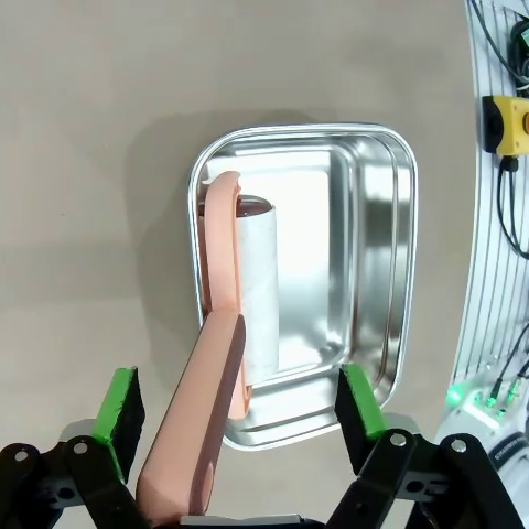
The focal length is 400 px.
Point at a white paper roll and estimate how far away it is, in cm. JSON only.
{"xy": [259, 281], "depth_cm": 20.4}
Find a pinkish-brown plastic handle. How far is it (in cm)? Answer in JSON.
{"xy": [215, 343], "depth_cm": 16.1}
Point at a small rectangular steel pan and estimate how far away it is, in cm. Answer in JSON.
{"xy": [410, 220], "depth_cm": 21.1}
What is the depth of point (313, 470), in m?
0.33
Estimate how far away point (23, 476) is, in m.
0.08
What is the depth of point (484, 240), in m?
0.50
